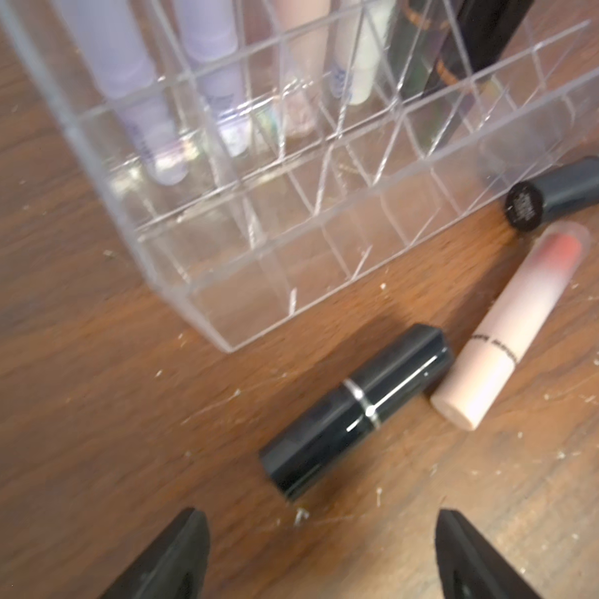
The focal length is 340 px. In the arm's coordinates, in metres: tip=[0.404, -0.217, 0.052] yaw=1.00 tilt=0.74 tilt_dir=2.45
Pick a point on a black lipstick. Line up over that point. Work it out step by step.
Black lipstick: pixel (356, 409)
Where the gripper would land: (308, 493)
Gap right in the image ≈ 0.014 m
Gap up in the image ≈ 0.028 m
Image right, in the arm's axes = (cos(yaw), sin(yaw)) = (cos(1.00), sin(1.00)) = (0.540, 0.841)
Image up, in the arm's axes = (-sin(yaw), cos(yaw)) = (-0.841, 0.540)
Move = gap right × image right + gap up × image up = 0.014 × (0.540, 0.841) + 0.028 × (-0.841, 0.540) = (-0.016, 0.027) m
New position = tip + move = (0.404, -0.217) + (-0.016, 0.027) = (0.388, -0.190) m
Distance to move = √((-0.016)² + 0.027²) = 0.031 m
Lined up already (within 0.02 m)? 0.031 ≥ 0.02, so no
